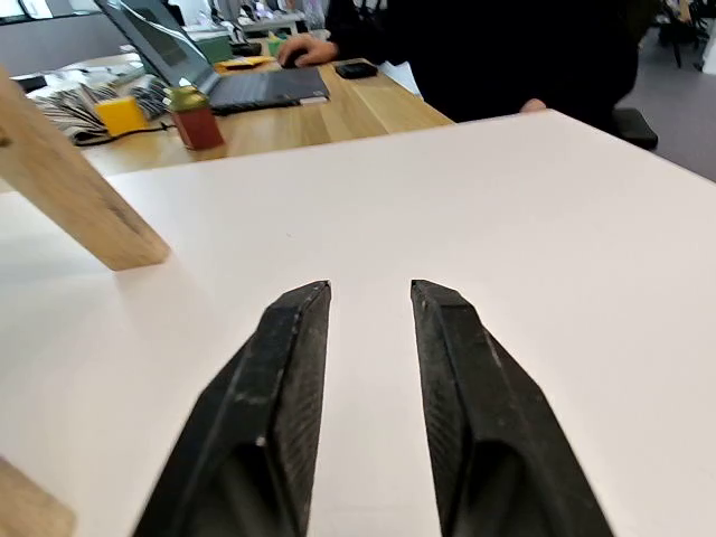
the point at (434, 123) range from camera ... 47.4 cm
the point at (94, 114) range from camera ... 56.5 cm
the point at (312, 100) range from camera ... 60.9 cm
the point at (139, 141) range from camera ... 50.5 cm
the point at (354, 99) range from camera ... 61.0 cm
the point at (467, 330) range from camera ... 6.8 cm
